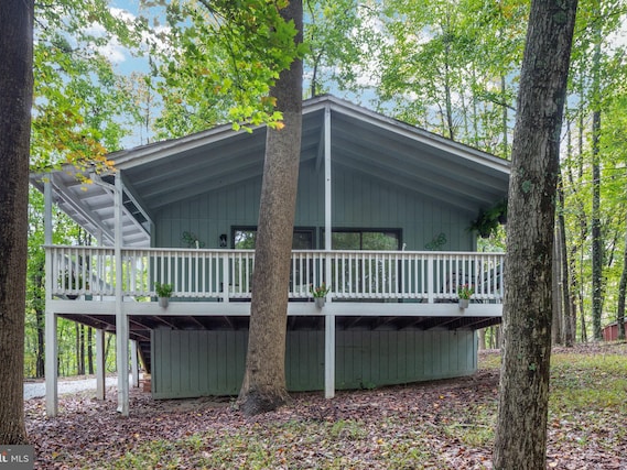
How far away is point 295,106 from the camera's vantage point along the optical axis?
7.46 metres

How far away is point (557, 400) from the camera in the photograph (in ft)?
21.5

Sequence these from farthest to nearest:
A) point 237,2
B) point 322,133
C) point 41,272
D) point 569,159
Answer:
point 41,272 > point 569,159 > point 322,133 > point 237,2

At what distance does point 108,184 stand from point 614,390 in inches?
345

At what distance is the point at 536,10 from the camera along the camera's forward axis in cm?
351

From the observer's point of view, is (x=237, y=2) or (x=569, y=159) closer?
(x=237, y=2)

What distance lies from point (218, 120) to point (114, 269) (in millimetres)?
11180

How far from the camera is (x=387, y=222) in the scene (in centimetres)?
1082

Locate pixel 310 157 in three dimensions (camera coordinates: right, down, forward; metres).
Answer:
(-0.08, -1.82, 10.73)

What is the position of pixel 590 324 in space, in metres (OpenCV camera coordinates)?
(15.51, 5.00, 25.63)

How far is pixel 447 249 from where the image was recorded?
35.5 feet

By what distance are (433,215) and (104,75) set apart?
13961 mm

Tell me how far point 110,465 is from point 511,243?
187 inches

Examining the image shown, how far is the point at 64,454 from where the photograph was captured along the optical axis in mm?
5568

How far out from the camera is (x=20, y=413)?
14.8 feet

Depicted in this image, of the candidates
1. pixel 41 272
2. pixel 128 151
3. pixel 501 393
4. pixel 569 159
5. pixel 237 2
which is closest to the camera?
pixel 501 393

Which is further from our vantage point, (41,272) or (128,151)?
(41,272)

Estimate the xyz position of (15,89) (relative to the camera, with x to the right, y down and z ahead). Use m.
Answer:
(-2.92, -1.43, 4.43)

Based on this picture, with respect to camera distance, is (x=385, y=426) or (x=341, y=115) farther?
(x=341, y=115)

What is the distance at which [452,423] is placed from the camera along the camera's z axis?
569cm

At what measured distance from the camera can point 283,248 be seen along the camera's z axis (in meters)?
7.25

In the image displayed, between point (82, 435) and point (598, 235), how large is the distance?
1834 centimetres

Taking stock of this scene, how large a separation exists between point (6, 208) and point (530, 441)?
497cm
